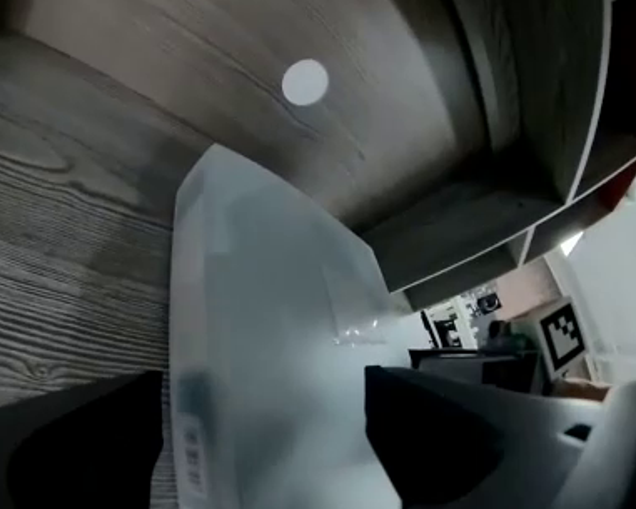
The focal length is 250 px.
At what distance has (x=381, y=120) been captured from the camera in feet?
0.96

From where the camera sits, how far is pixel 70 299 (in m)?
0.08

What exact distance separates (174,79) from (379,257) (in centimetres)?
41.4

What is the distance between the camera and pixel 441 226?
42.1 cm

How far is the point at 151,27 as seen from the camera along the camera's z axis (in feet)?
0.45

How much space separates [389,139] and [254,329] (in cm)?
30.8

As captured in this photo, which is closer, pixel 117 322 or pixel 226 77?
pixel 117 322

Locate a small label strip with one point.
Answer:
[194, 458]

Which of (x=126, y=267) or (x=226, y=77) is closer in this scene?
(x=126, y=267)

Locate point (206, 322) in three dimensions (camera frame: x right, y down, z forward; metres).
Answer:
(-0.046, 0.029, 0.096)

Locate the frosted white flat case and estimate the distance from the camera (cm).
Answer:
[274, 311], 13.2 cm

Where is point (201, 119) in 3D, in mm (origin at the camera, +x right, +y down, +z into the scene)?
(-118, -145, 226)

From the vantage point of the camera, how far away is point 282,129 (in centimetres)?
26.9

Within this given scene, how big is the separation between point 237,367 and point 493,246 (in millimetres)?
407

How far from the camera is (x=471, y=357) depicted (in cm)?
20.3

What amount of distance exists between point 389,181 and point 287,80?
0.755 ft

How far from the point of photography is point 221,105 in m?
0.22

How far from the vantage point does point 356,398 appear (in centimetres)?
15.4

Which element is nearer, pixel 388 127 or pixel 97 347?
pixel 97 347
